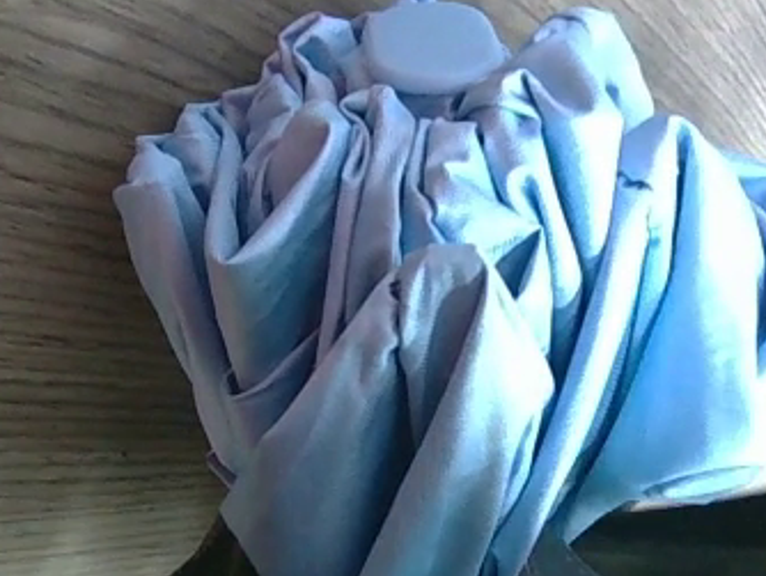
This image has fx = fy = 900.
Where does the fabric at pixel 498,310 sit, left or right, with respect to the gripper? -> The fabric at pixel 498,310? right.
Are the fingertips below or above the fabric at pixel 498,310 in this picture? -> The fingertips appear below the fabric at pixel 498,310 in the picture.
